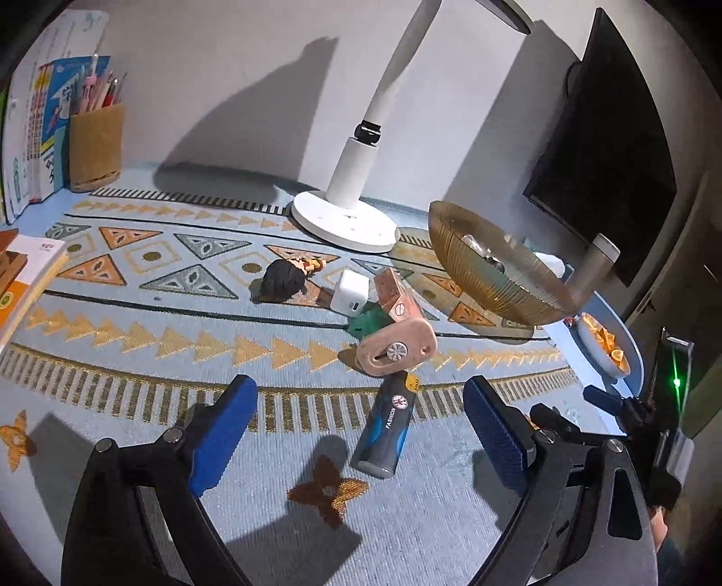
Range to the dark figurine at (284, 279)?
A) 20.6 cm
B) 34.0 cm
A

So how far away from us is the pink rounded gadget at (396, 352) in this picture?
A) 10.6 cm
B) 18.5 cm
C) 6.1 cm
B

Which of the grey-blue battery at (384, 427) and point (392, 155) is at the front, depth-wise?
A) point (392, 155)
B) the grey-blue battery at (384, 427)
B

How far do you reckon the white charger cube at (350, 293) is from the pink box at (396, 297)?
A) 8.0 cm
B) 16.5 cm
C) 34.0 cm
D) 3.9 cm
D

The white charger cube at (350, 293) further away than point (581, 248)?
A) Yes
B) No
B

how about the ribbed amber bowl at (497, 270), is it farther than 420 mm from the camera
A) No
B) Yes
A

